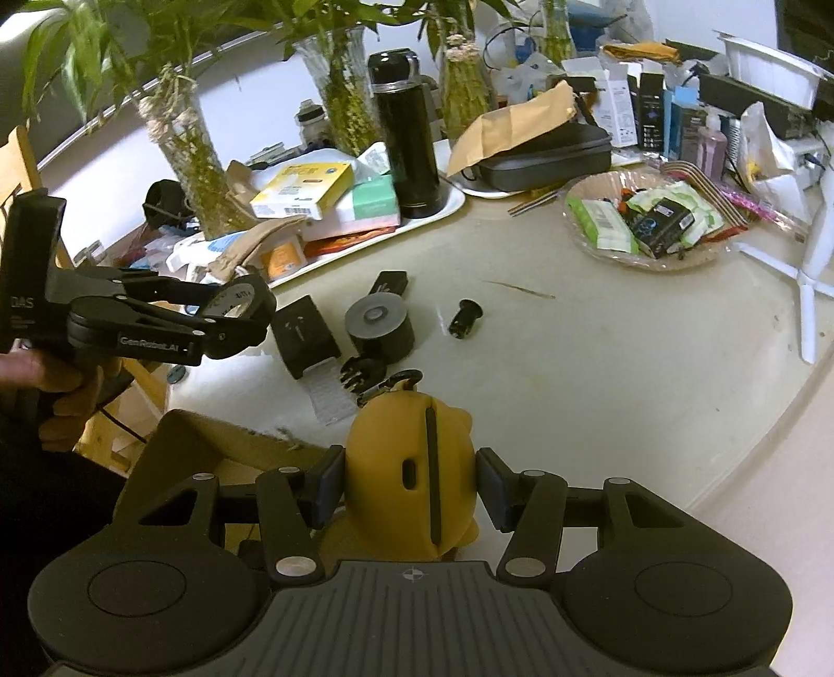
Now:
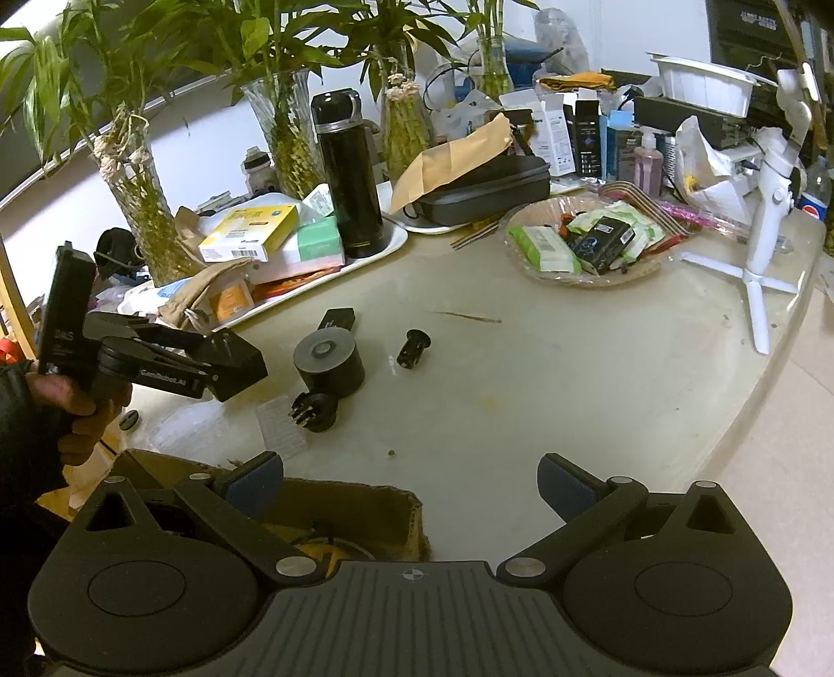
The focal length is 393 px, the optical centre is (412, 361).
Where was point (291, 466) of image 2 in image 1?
[337, 431]
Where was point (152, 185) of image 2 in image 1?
[202, 141]
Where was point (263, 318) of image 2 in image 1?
[315, 276]
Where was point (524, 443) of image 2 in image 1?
[565, 427]
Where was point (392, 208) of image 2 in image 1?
[450, 169]
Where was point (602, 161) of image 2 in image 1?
[665, 137]
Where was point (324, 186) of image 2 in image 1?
[381, 144]
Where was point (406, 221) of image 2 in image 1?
[464, 183]
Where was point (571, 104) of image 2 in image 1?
[635, 76]
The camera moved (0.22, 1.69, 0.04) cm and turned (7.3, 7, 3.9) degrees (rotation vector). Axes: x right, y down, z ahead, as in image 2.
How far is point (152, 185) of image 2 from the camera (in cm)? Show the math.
Same point in image 1: (202, 141)
Lens distortion: too large to triangulate
Depth: about 45.7 cm
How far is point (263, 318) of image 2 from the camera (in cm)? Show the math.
Same point in image 1: (315, 276)
Lens distortion: too large to triangulate
Depth: about 47.3 cm
